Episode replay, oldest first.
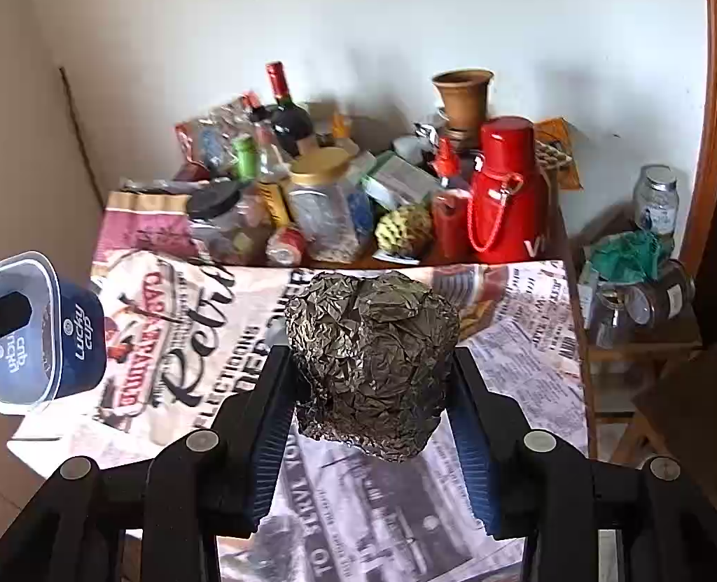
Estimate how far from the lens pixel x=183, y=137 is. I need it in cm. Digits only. 94.8
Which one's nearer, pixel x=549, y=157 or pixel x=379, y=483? pixel x=379, y=483
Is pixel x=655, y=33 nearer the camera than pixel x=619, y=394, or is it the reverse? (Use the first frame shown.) pixel x=655, y=33
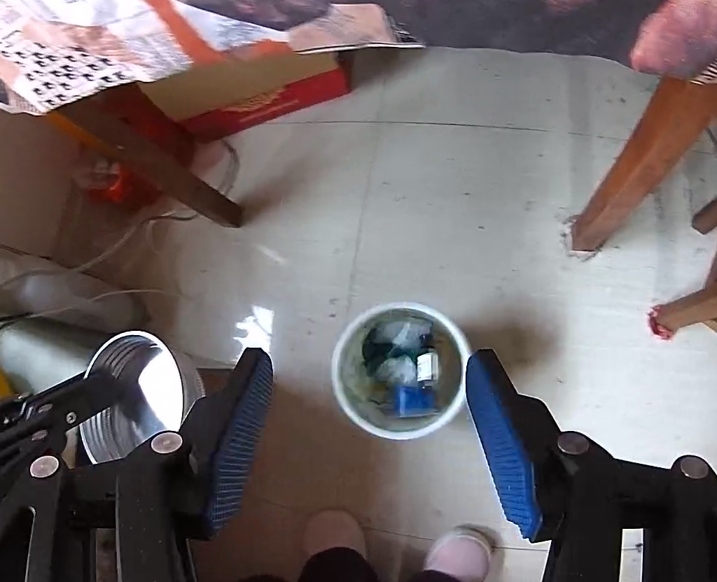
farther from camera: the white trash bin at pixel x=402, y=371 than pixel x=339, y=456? no
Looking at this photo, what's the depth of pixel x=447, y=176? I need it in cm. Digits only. 78.4
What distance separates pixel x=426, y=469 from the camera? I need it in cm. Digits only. 70.5
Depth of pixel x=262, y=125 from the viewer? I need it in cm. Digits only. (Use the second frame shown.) 90.8
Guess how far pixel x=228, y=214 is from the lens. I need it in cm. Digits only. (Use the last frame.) 83.6
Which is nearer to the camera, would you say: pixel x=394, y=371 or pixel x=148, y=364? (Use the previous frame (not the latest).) pixel x=394, y=371
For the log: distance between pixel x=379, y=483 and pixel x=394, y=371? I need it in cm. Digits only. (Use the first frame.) 32.9
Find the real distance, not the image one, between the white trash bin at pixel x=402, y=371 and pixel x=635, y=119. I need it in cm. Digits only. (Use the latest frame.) 68.9
